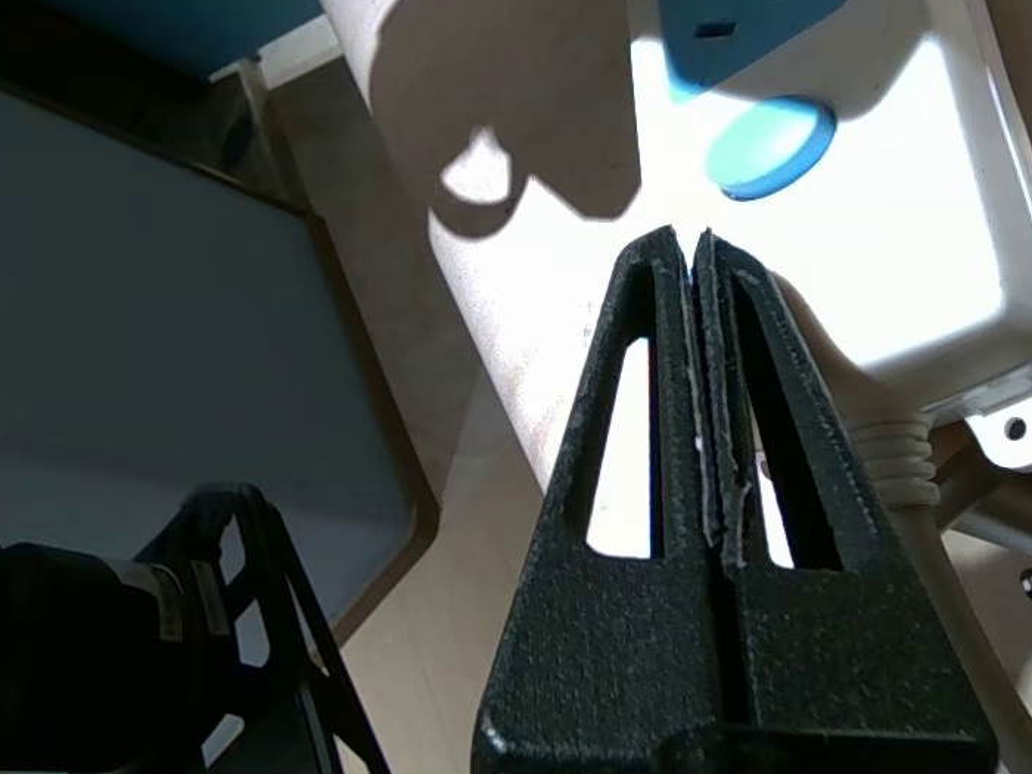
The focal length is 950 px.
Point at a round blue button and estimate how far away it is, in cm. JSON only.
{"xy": [773, 148], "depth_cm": 13.3}
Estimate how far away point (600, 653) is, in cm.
7.5
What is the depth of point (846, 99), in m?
0.131
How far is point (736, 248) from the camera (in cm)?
12.3
